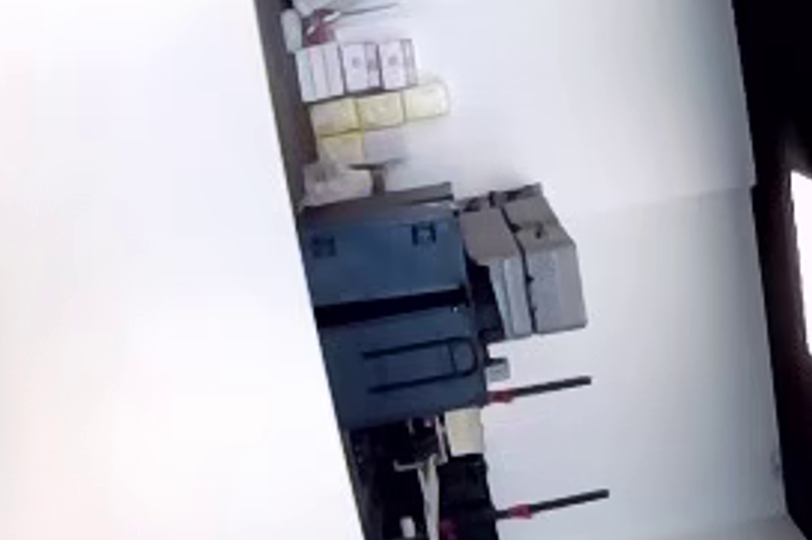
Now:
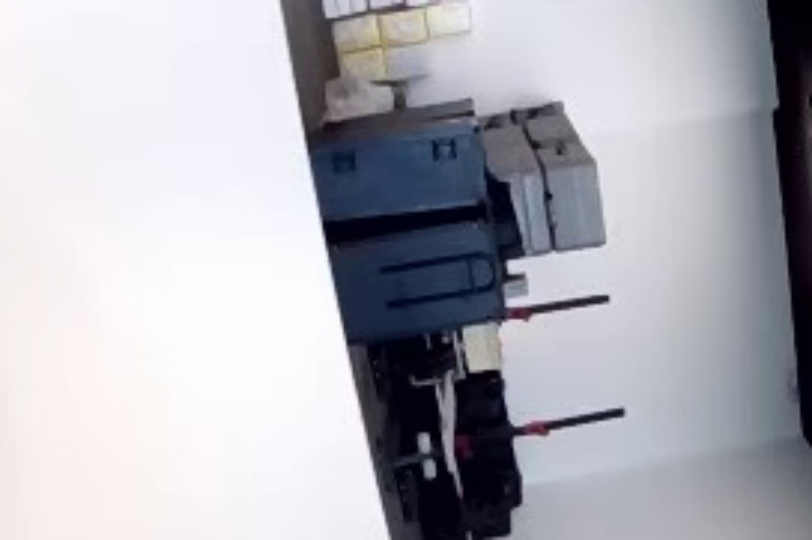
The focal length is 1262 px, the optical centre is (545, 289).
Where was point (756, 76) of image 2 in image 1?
[733, 153]
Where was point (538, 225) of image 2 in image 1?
[519, 308]
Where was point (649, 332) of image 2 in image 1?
[630, 413]
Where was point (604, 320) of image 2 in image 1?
[586, 402]
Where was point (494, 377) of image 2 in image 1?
[476, 460]
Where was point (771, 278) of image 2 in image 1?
[752, 356]
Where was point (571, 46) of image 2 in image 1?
[546, 128]
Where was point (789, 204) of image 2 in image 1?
[769, 281]
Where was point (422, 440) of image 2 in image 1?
[406, 524]
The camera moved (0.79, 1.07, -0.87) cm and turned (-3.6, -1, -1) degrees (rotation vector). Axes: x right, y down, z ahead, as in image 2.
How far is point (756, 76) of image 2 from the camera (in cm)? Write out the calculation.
In image 1: (733, 153)
Lens distortion: small
With the camera's turn undone = (733, 153) rotated by (3.6, 1, 1) degrees = (760, 75)
Shift in x = 760 - 756 = 4 px, too small to triangulate
Estimated depth ~ 476.5 cm
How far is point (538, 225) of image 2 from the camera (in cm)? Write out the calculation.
In image 1: (519, 308)
Lens distortion: small
With the camera's turn undone = (519, 308) rotated by (3.6, 1, 1) degrees = (541, 228)
Shift in x = 541 - 538 = 3 px, too small to triangulate
Estimated depth ~ 412.2 cm
